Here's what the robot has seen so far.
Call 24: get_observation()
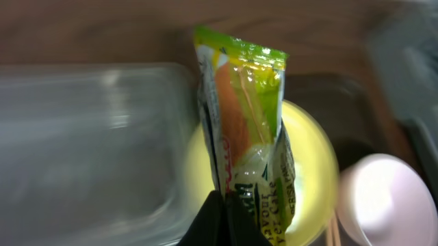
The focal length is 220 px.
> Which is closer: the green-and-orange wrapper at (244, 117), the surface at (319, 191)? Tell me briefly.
Closer: the green-and-orange wrapper at (244, 117)
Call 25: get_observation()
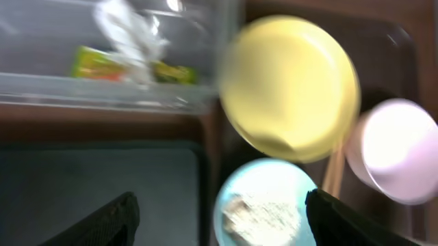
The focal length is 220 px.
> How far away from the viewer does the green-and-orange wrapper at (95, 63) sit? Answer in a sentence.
I'd say 0.248 meters.
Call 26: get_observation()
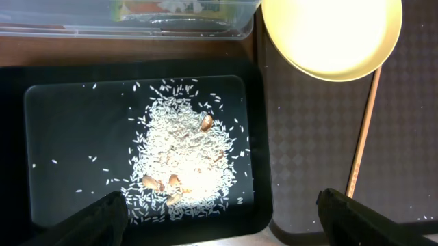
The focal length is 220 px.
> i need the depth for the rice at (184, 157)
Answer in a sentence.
It's 0.258 meters away.
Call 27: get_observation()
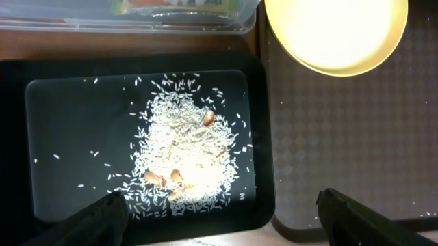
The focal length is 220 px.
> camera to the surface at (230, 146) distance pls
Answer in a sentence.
The depth is 0.264 meters.
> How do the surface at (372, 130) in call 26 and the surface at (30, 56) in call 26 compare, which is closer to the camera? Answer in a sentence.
Pretty sure it's the surface at (30, 56) in call 26.
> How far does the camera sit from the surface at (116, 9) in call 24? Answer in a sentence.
Its depth is about 0.292 meters.
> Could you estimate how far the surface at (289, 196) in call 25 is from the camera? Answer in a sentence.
I'd say 0.264 meters.
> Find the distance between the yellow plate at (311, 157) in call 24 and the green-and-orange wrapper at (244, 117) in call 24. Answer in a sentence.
That's roughly 0.223 meters.
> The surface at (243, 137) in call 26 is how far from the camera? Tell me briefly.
0.269 meters.
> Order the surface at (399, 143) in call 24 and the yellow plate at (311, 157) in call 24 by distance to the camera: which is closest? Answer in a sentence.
The yellow plate at (311, 157) in call 24 is nearer.
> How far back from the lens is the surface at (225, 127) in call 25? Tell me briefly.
Maybe 0.279 meters.
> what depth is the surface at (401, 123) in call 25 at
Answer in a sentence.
The surface at (401, 123) in call 25 sits about 0.297 meters away.
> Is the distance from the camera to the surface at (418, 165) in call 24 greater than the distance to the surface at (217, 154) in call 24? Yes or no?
Yes
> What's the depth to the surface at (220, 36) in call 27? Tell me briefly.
About 0.265 meters from the camera.
